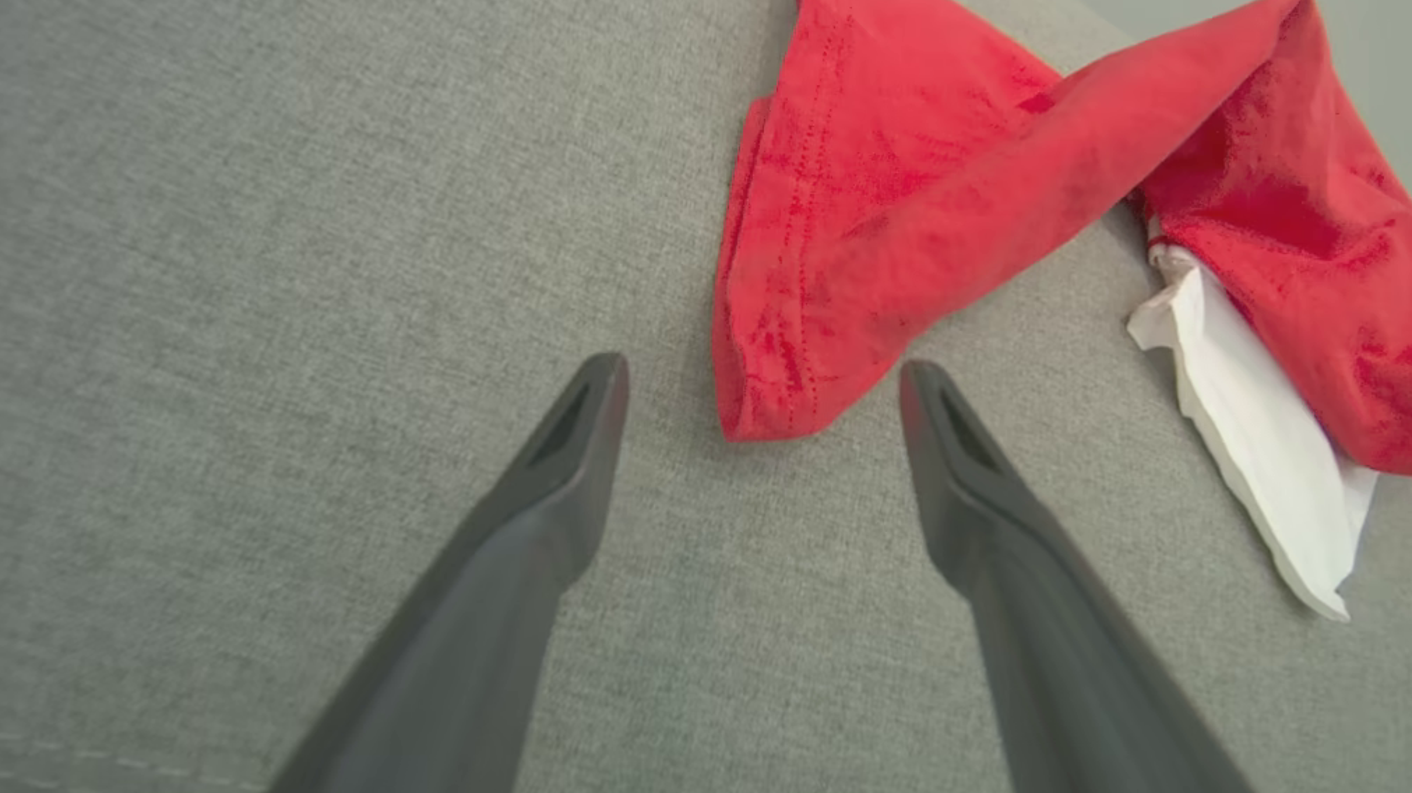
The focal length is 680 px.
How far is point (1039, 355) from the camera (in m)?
0.21
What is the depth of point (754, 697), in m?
0.15
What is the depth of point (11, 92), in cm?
12.5
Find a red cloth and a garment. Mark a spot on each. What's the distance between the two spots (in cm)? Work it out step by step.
Red cloth: at (982, 173), depth ~ 16.6 cm
Garment: at (1298, 485), depth ~ 24.0 cm
Difference in the image plane ~ 17.0 cm
Depth difference = 24.0 - 16.6 = 7.4 cm
Straight-line distance = sqrt(difference in the image plane**2 + depth difference**2) = sqrt(17.0**2 + 7.4**2) = 18.5 cm
